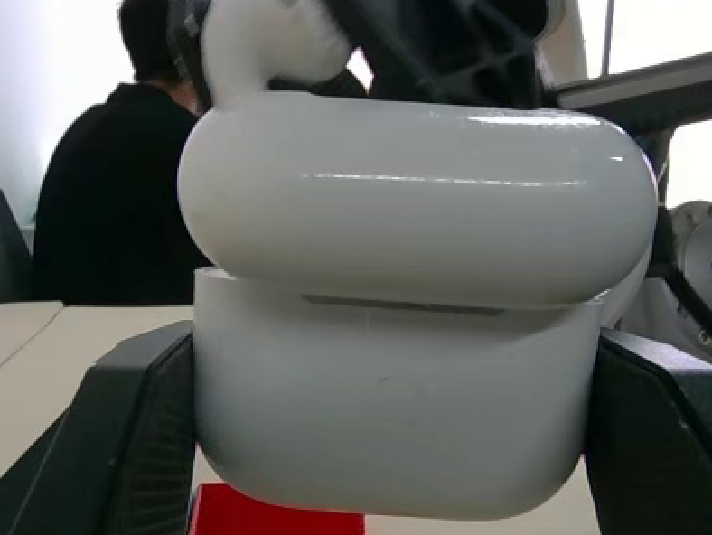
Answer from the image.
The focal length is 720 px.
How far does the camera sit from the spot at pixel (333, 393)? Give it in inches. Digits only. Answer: 3.3
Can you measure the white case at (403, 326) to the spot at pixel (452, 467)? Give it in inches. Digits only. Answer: 0.7
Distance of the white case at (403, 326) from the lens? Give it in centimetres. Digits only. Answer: 8.3
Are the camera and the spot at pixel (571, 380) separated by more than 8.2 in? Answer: no
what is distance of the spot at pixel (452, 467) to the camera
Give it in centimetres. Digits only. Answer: 8.4
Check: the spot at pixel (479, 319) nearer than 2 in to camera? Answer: no
